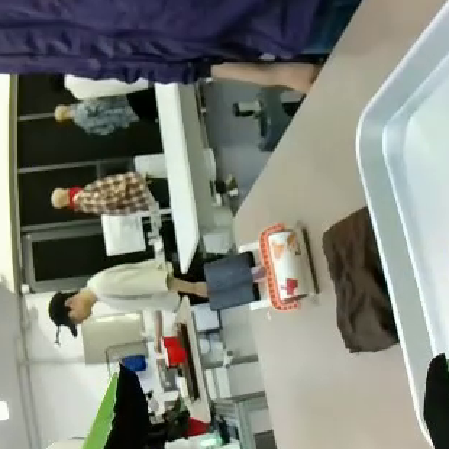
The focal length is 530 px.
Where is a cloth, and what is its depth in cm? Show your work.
Location: (348, 244)
Edges: (342, 221), (372, 351)
Size in pixels = √((372 - 342)² + (351 - 221)²) = 133 px
Actual size ≈ 16.7 cm
Depth = focal length · actual size / size in pixels = 530 · 16.7 / 133 = 66.5 cm
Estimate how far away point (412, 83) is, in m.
0.479
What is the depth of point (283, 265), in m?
0.799
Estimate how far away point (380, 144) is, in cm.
55.3
